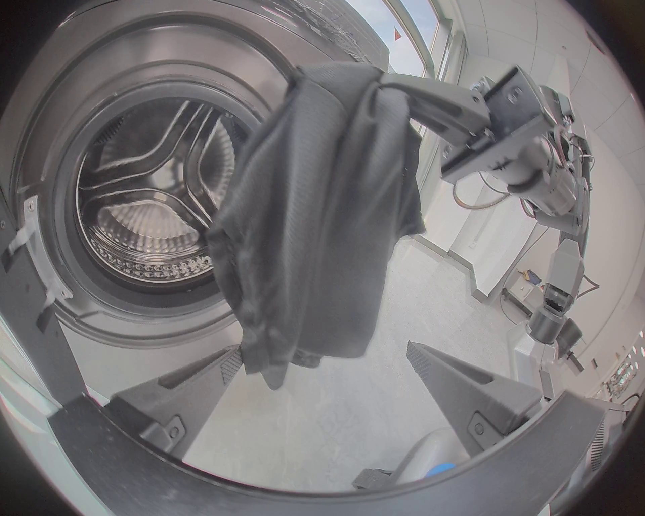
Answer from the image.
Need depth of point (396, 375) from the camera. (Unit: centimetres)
Approx. 57.4 centimetres
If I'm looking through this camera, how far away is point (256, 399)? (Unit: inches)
Approx. 15.4 inches
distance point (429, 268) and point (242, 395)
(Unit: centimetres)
Approx. 179.8 centimetres
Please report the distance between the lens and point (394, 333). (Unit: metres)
Approx. 0.761 metres
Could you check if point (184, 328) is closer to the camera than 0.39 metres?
Yes
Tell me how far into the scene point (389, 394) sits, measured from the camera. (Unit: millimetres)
Approx. 500 millimetres
